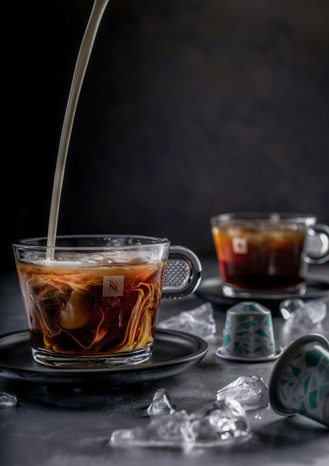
The vector from the glass coffee cup seen at 99,296 to the teal patterned coffee capsule seen at 248,333 has a length of 4.2 inches.
Along its longest axis, the glass rim seen at 88,248 measures 3.3 inches.
Measured across, the glass coffee cup seen at 99,296 comes to 3.6 inches.
A gripper closing on the teal patterned coffee capsule seen at 248,333 needs an opening of about 1.4 inches.
The z-distance from the camera to the glass coffee cup seen at 99,296 is 17.9 inches.
